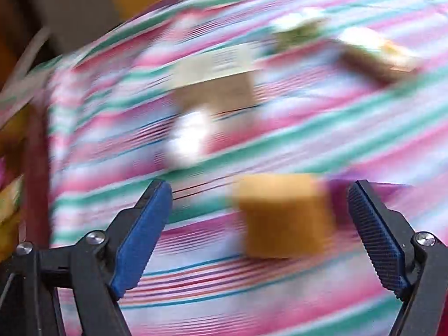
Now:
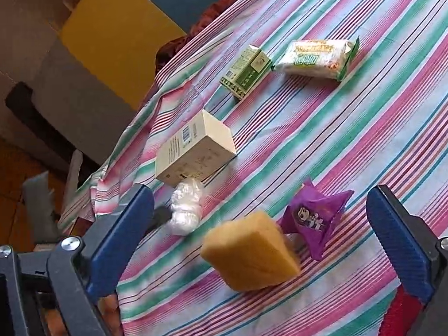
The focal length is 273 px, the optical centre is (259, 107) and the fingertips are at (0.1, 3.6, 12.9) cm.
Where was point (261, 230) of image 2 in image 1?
[312, 195]
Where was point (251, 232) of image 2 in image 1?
[304, 193]
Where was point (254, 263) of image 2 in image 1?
[285, 228]
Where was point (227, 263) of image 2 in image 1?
[261, 218]
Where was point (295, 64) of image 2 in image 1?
[355, 47]
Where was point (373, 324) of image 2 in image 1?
[384, 319]
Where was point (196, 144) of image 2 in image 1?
[234, 74]
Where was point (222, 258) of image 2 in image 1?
[259, 211]
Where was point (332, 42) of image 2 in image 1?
[396, 47]
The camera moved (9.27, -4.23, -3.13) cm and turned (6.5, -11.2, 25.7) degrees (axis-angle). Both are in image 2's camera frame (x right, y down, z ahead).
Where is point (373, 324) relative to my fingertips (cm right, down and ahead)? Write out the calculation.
Match in image 1: (384, 319)
Lens distortion: too large to triangulate
Depth ≈ 12.8 cm
Right of the camera ≈ 7.7 cm
Down from the camera ≈ 14.6 cm
From the fingertips = (right, down, depth) - fingertips = (7.7, 14.6, 12.8) - (0.1, 3.6, 12.9) = (7.6, 11.0, -0.1) cm
Is that point where the fingertips would close? no
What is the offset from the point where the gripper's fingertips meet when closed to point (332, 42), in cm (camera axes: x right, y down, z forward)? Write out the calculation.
Match in image 1: (396, 47)
Lens distortion: too large to triangulate
Depth ≈ 29.1 cm
Right of the camera ≈ 8.1 cm
Down from the camera ≈ -7.3 cm
From the fingertips = (right, down, depth) - fingertips = (8.1, -7.3, 29.1) - (0.1, 3.6, 12.9) = (8.0, -10.9, 16.2) cm
Is that point where the fingertips would close? no
